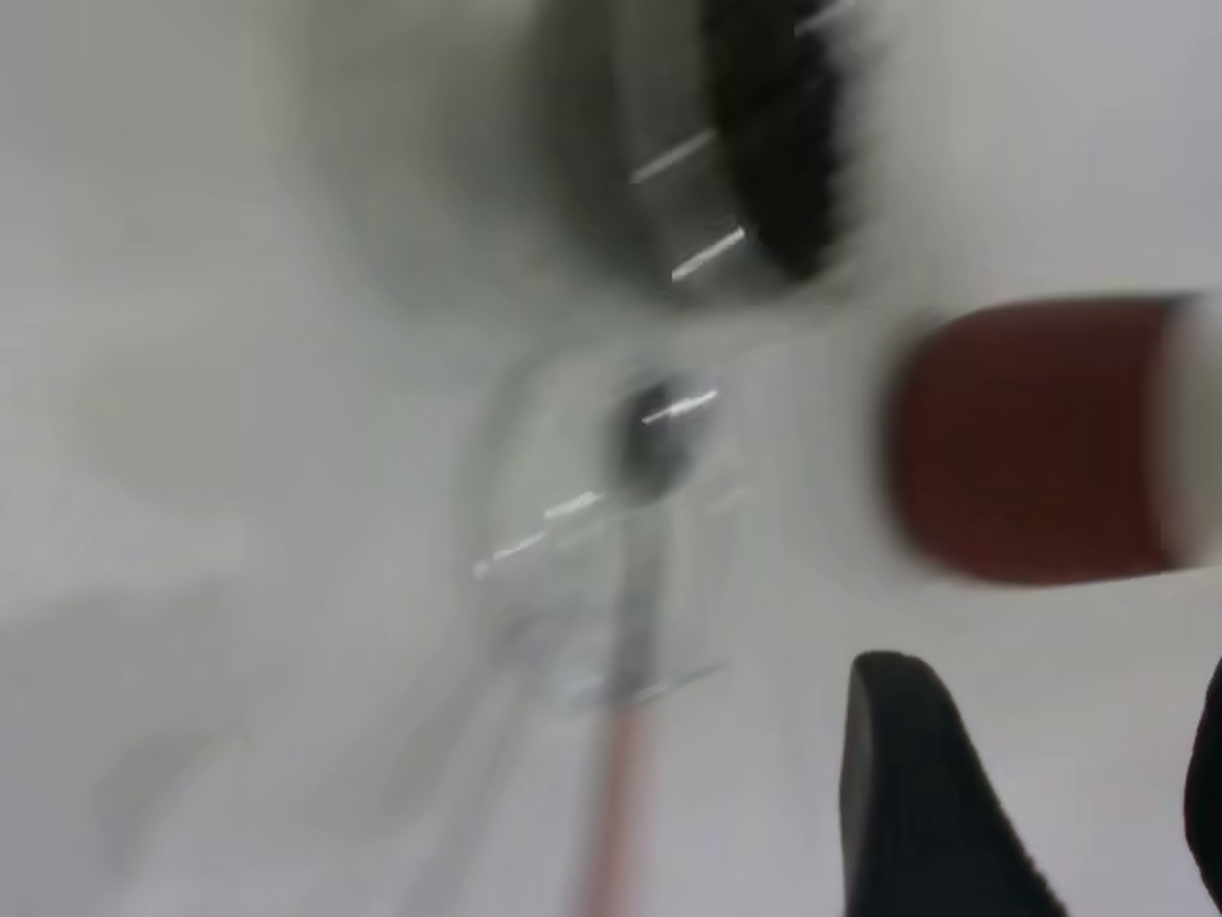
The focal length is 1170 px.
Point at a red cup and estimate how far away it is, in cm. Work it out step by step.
Location: (1028, 425)
Edges: (1030, 583), (1036, 303)
Apparent size = √((1036 − 1030)² + (583 − 303)²) = 280 px
Real size ≈ 8.8 cm
Distance from the camera = focal length × real size / apparent size = 1170 × 8.8 / 280 = 36.8 cm
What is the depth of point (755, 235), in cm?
21.1
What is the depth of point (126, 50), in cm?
20.4
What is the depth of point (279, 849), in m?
0.224
